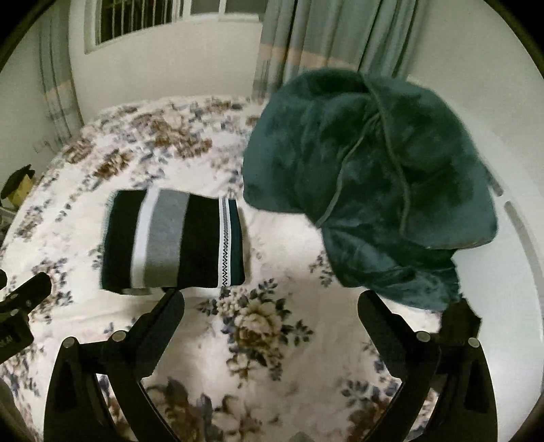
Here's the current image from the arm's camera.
- Can you tell how far the bed cover at (261, 326) is from the camera (mm)? A rough figure will do. If something is missing from the image, reply missing.
= 362
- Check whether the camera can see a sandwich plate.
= No.
- Tell me how far into the scene the dark green plush blanket at (370, 190) sits, measured from the camera. (Unit: mm) A rough figure will do. If something is missing from the image, reply missing.
= 512
